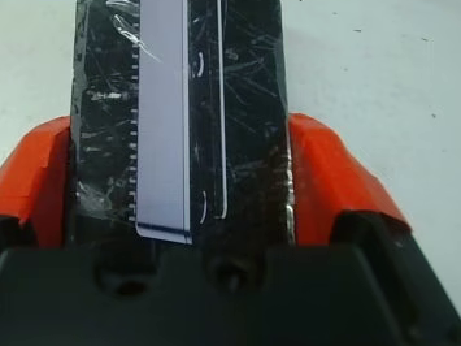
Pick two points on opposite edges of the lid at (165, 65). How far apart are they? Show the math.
True size ≈ 6.0 cm
Endpoints: (74, 62), (282, 70)
Apparent size = √((282 - 74)² + (70 - 62)²) = 208 px
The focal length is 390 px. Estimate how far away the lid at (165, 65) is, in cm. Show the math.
Depth = focal length × true size / apparent size = 390 × 6.0 / 208 = 11.2 cm
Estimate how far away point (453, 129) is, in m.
0.164
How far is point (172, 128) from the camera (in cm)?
10.8
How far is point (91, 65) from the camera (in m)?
0.112
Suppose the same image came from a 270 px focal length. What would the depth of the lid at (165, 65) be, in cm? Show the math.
Depth = focal length × true size / apparent size = 270 × 6.0 / 208 = 7.8 cm
